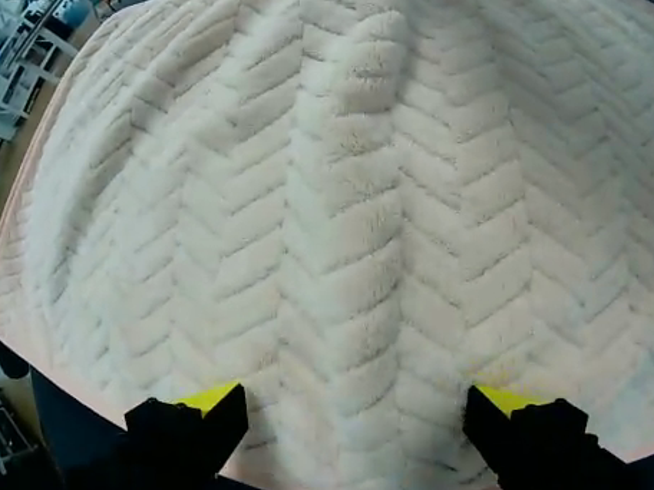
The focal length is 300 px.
The surface at <518, 172> and the surface at <260, 270> are 10.4cm apart.
The distance from the surface at <534, 311> to the surface at <529, 384> is 2.8cm.
The Euclidean distance from the surface at <276, 334> to the surface at <362, 453> measures 5.5cm.
The estimated depth of the surface at <260, 270> from the camera is 11.0cm.
The surface at <354, 280> lies at roughly 9.8cm from the camera.
